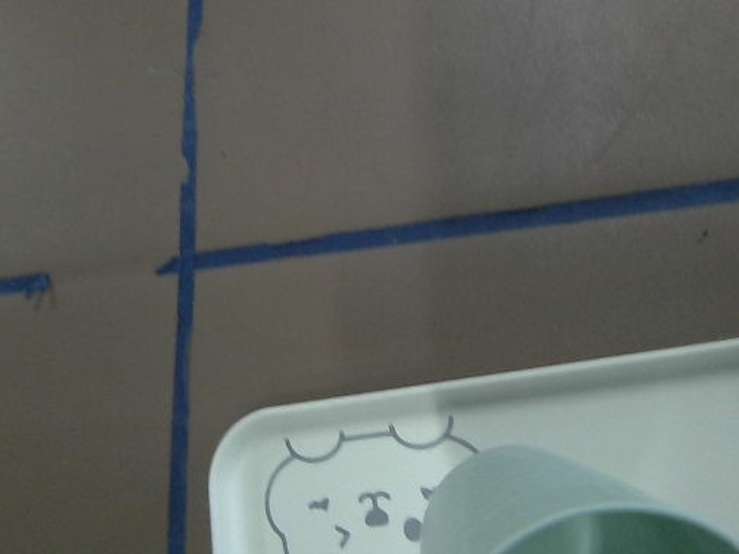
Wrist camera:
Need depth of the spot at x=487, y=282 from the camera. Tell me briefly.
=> I'd say 29.9 cm.
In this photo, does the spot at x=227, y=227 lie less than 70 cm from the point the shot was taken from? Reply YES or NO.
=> YES
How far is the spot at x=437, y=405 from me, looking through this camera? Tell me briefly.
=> I'd estimate 29.3 cm.
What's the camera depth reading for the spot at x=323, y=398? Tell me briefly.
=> Somewhere near 31.3 cm.
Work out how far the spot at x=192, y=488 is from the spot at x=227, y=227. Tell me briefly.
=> 12.9 cm or so.
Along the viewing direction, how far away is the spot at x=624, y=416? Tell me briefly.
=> 27.0 cm.
